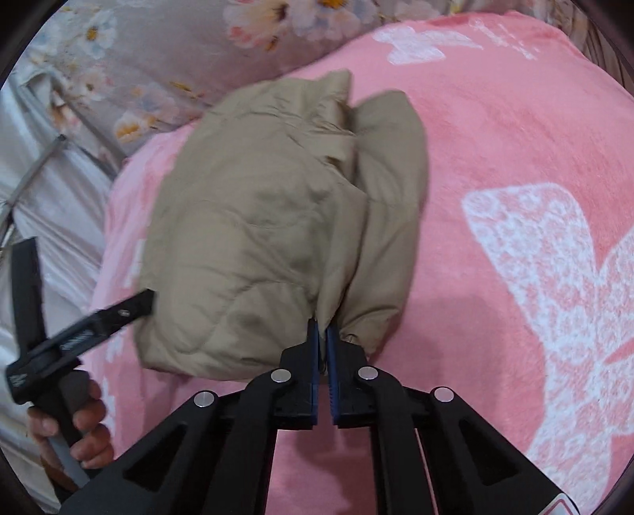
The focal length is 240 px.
- Which sits further from the lens, pixel [496, 128] or pixel [292, 445]?
= pixel [496, 128]
- I'm wondering how far pixel [455, 83] is from pixel [243, 313]. In centimeters, please. Number only.
= 35.3
- Which is the more faraway one, pixel [325, 54] or pixel [188, 385]?
= pixel [325, 54]
- Find the depth of pixel [243, 313]. In centimeters, please. Number only.
= 11.5
- Work out how much farther pixel [354, 87] lies from the camera than pixel [455, 83] does. In centimeters, please. Number only.
= 8.6
